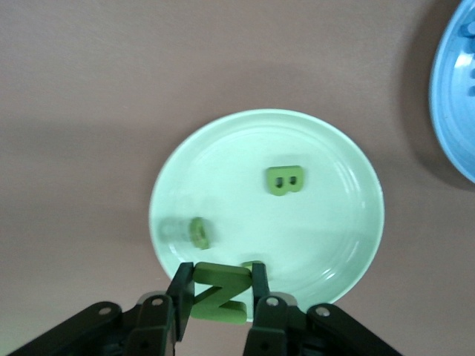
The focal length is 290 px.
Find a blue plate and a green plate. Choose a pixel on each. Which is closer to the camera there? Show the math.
Blue plate: at (453, 79), depth ≈ 22.7 cm
Green plate: at (314, 230), depth ≈ 27.0 cm
Comparison: 22.7 < 27.0
Closer: blue plate
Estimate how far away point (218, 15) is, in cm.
22.4
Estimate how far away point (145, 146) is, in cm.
25.5
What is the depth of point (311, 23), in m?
0.225
